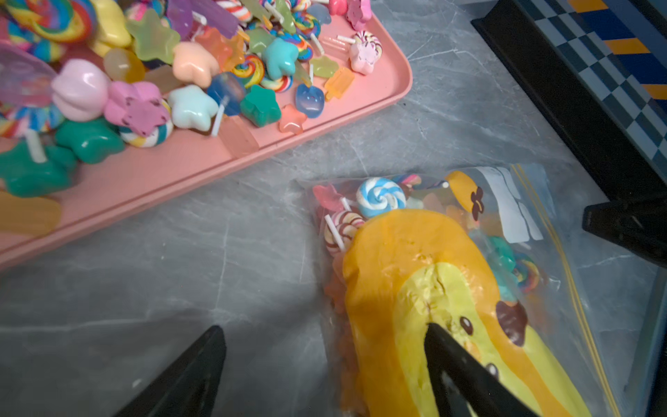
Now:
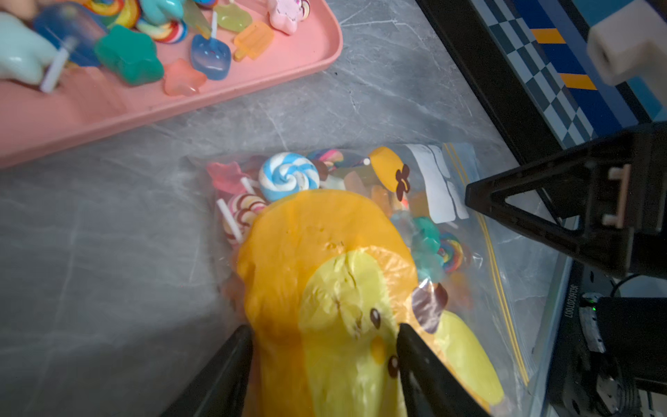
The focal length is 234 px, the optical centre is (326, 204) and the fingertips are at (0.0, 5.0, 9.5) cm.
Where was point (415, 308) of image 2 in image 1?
[500, 320]
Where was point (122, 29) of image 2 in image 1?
[257, 87]
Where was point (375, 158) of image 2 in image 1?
[452, 182]
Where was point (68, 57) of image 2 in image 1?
[224, 110]
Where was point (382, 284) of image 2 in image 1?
[469, 295]
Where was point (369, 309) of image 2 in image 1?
[458, 316]
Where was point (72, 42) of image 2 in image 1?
[226, 100]
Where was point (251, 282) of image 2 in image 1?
[354, 283]
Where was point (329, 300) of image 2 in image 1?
[421, 303]
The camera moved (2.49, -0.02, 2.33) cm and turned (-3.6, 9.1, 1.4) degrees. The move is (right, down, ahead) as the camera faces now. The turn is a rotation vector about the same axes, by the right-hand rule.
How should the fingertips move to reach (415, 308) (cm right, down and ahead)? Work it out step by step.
In image 1: (500, 320)
Lens distortion: small
Without the rotation = (500, 320) rotated by (3.6, -9.1, -1.4) degrees = (447, 289)
Disparity in x = 447 - 415 = 32 px
Pixels from centre = 447 - 326 = 121 px
Depth = (focal length · move right - pixels from centre · move ahead) / disparity = (234 · 2.49 - 121 · 2.33) / 32 = (582.66 - 281.93) / 32 = 300.73 / 32 = 9.4 cm
Right of the camera ≈ 3.6 cm
Down from the camera ≈ 3.9 cm
From the fingertips = (right, down, depth) - fingertips = (3.6, 3.9, 9.4) - (0.0, 5.0, 9.5) = (3.6, -1.1, -0.1) cm
Would closing now pinch that exact spot? maybe
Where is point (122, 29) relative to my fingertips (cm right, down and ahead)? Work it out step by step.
In image 1: (257, 87)
Lens distortion: small
Without the rotation = (257, 87) rotated by (3.6, -9.1, -1.4) degrees = (207, 62)
Disparity in x = 207 - 122 = 85 px
Pixels from centre = 207 - 326 = -119 px
Depth = (focal length · move right - pixels from centre · move ahead) / disparity = (234 · 2.49 - (-119) · 2.33) / 85 = (582.66 - (-277.27)) / 85 = 859.93 / 85 = 10.1 cm
Right of the camera ≈ -8.8 cm
Down from the camera ≈ -7.1 cm
From the fingertips = (right, down, depth) - fingertips = (-8.8, -7.1, 10.1) - (0.0, 5.0, 9.5) = (-8.8, -12.1, 0.6) cm
Would closing now pinch that exact spot? no
